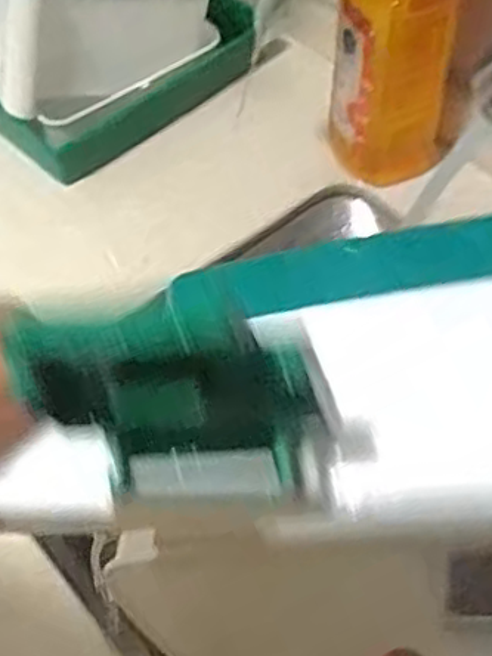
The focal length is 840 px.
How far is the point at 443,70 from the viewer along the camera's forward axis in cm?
66.1

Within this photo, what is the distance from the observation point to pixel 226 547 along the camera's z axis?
0.394 m

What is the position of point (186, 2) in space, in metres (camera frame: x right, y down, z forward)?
(-0.051, -0.278, 0.736)

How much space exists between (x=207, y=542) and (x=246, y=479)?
23.0cm

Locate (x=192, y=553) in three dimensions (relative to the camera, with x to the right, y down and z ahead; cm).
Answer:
(-2.6, 10.8, 39.9)

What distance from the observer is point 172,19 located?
0.747 metres

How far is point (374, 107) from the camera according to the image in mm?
687

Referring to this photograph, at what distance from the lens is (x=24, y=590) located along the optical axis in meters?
0.508

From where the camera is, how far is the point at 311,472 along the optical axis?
0.171 m

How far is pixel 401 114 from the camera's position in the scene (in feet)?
2.269

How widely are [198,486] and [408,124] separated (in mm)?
571

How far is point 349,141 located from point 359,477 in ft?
1.872

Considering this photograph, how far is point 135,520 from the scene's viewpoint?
1.297 ft

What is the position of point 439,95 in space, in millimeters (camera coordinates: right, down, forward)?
(151, -181, 676)

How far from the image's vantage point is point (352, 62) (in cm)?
66.9
